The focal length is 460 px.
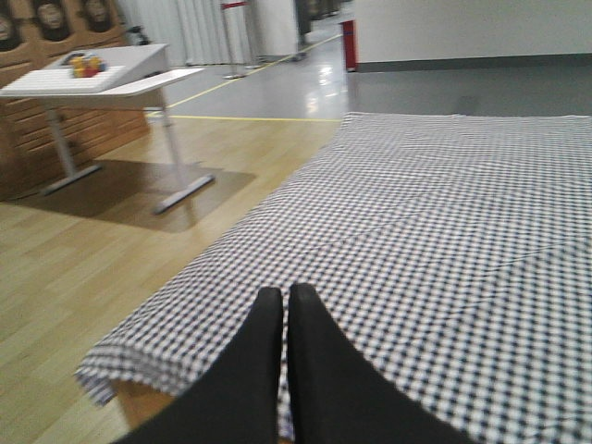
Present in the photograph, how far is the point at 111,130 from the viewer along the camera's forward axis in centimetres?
371.7

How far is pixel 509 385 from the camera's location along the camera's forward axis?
632 millimetres

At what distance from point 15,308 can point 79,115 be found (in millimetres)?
1958

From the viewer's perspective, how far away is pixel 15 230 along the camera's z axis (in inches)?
100.91

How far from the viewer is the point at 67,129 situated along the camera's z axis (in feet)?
11.038

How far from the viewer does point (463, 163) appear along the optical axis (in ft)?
4.391

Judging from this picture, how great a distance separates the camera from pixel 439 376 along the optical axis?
65.7 cm

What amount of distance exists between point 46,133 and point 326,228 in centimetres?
282.2

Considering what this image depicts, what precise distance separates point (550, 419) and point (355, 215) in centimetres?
62.3

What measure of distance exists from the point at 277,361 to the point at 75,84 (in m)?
2.644

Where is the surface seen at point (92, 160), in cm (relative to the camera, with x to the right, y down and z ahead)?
(-150.6, -32.6, 357.2)

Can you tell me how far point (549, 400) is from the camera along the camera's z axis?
0.606m

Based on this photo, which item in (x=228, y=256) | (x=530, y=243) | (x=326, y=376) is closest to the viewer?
(x=326, y=376)

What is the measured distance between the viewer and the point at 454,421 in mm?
602

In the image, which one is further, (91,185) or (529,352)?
(91,185)

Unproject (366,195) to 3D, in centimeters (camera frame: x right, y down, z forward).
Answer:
(21.7, -1.8, 123.4)

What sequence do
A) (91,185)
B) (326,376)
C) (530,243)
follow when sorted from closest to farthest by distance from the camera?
(326,376) → (530,243) → (91,185)

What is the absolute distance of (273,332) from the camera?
3.60 inches

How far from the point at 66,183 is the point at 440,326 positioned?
2.944 m

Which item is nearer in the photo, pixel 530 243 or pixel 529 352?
pixel 529 352

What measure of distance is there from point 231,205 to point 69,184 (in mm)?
1342

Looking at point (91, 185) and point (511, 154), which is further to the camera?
point (91, 185)

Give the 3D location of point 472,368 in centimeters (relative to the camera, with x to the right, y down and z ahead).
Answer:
(26.6, 23.8, 66.3)
